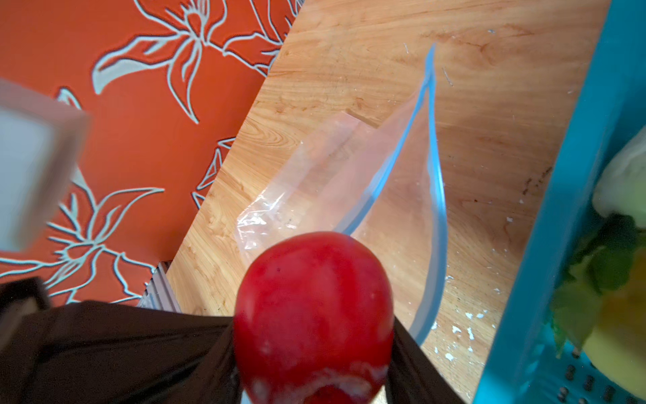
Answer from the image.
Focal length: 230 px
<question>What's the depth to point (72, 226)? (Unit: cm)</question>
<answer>That's 43.2 cm.</answer>
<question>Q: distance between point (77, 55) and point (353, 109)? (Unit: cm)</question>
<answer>Roughly 45.8 cm in a straight line.</answer>
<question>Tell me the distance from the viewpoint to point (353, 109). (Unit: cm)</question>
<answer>Point (353, 109) sits about 35.7 cm away.</answer>
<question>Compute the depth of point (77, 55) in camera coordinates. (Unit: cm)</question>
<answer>About 36.9 cm.</answer>
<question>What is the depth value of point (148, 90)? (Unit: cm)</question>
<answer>I'd estimate 44.5 cm.</answer>
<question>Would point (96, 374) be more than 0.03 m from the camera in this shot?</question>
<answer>yes</answer>
